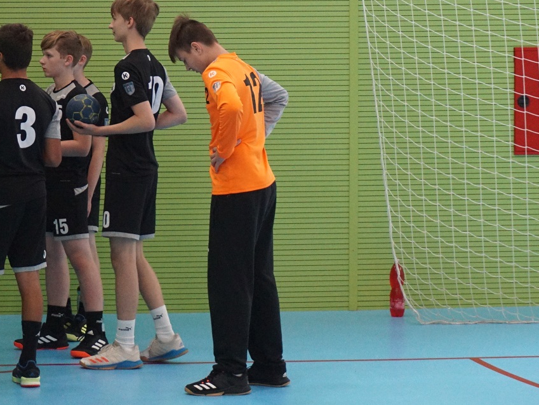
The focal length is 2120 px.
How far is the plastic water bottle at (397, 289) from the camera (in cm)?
1261.1
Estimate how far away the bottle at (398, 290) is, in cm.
1261.1
